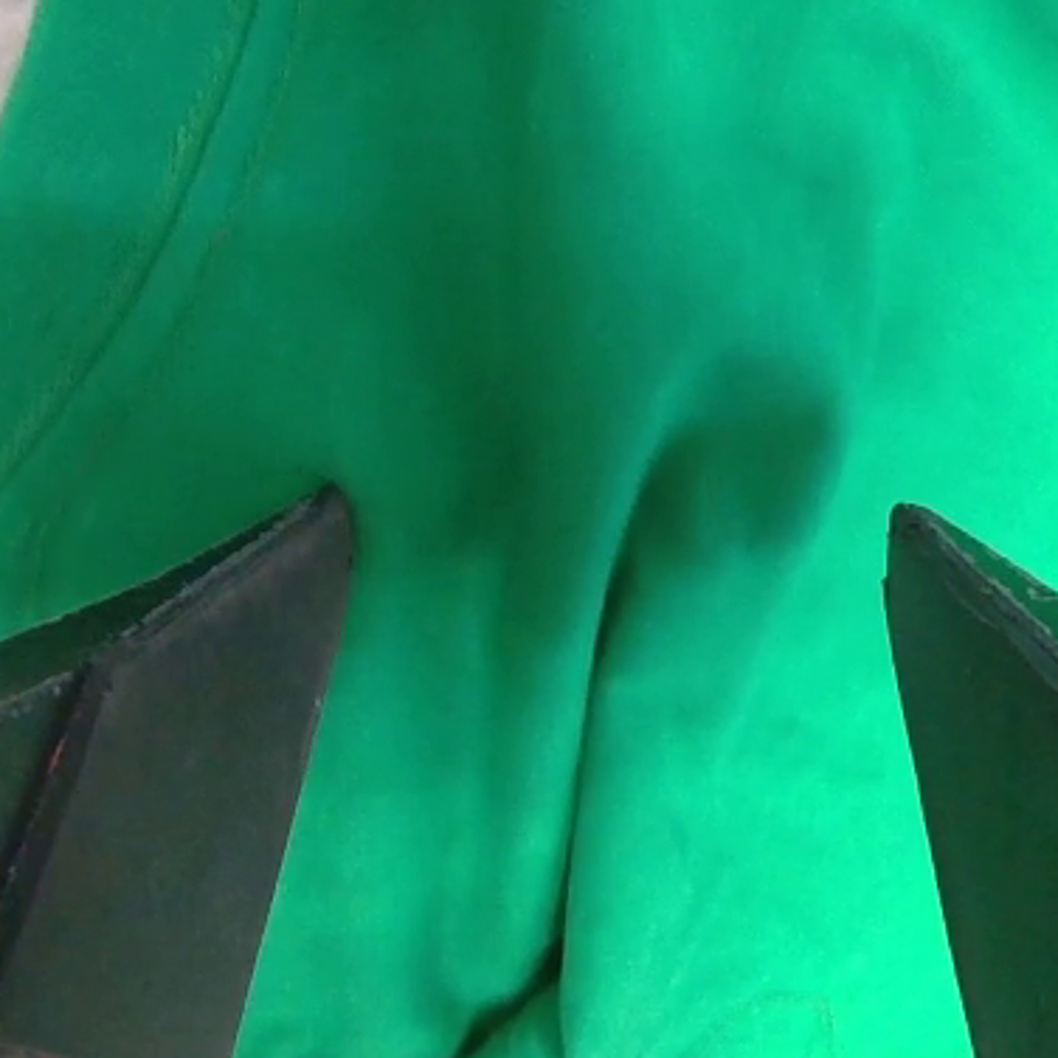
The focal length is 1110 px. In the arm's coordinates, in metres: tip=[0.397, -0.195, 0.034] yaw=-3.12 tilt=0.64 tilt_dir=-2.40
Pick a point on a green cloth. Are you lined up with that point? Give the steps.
Green cloth: pixel (640, 144)
Where the gripper would land, going straight down: (568, 473)
Error right in the image ≈ 0.012 m
Error up in the image ≈ 0.047 m
Image right, in the arm's axes = (cos(yaw), sin(yaw)) = (cos(-3.12), sin(-3.12)) = (-1.000, -0.022)
Image up, in the arm's axes = (-sin(yaw), cos(yaw)) = (0.022, -1.000)
Move = error right × image right + error up × image up = 0.012 × (-1.000, -0.022) + 0.047 × (0.022, -1.000) = (-0.011, -0.047) m
New position = tip + move = (0.397, -0.195) + (-0.011, -0.047) = (0.386, -0.242) m
Distance to move = √((-0.011)² + (-0.047)²) = 0.048 m
Lined up (within 0.02 m)? 0.048 ≥ 0.02, so no
